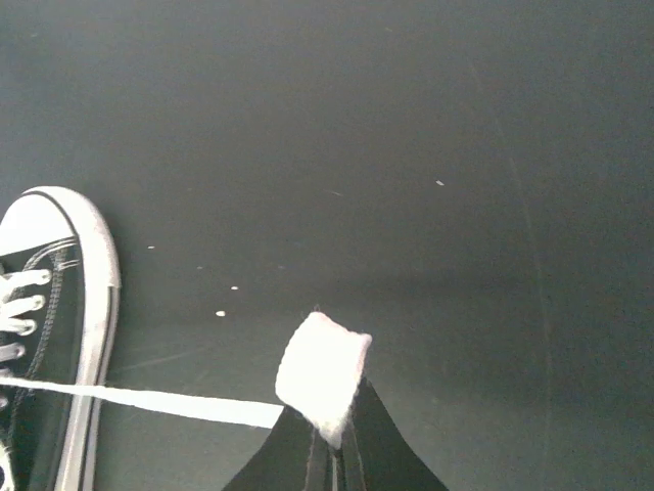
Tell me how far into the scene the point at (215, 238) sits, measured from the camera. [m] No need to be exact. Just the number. 0.26
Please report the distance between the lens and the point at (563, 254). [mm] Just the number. 189
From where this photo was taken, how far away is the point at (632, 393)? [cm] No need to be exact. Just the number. 16
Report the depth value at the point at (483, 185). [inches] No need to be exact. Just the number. 8
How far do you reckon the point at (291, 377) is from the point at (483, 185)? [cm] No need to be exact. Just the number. 17
